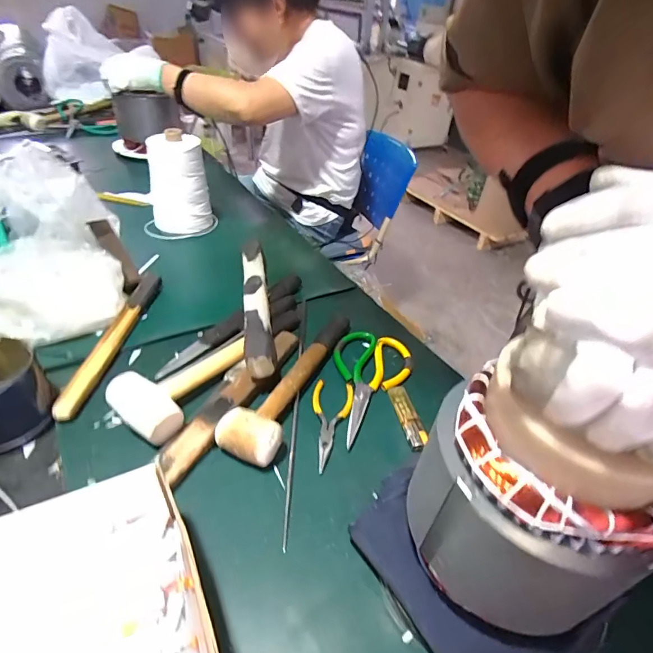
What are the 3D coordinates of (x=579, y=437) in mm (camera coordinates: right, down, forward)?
(132, 58, 216)

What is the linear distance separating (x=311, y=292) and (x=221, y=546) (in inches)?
15.41

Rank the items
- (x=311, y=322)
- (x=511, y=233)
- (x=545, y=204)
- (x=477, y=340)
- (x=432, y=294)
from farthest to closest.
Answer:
(x=511, y=233)
(x=432, y=294)
(x=477, y=340)
(x=311, y=322)
(x=545, y=204)

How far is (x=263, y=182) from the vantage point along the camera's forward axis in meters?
1.314

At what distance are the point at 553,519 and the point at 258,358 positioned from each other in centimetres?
31.2

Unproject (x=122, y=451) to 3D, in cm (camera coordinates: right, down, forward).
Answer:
(-21.0, 12.9, 42.6)

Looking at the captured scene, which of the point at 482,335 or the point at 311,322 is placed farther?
the point at 482,335

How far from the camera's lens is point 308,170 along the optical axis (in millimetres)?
1188

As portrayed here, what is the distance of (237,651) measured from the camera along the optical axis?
307 mm

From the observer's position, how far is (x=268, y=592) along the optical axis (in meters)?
0.339

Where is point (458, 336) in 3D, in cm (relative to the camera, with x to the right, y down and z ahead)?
(56.3, 4.2, 175.7)

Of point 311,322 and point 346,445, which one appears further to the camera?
point 311,322

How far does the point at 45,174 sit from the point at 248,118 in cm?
48.1

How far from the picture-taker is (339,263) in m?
1.447

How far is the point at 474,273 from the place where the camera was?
232.4cm

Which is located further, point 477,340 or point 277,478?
point 477,340

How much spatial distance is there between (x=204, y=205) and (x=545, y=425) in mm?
703

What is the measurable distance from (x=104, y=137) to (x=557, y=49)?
129.6cm

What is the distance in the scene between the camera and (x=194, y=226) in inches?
30.21

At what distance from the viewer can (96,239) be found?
62.6cm

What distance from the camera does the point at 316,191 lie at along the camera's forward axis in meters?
1.254

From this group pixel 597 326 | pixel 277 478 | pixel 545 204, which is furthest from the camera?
pixel 277 478

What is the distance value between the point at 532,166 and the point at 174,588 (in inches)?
16.26
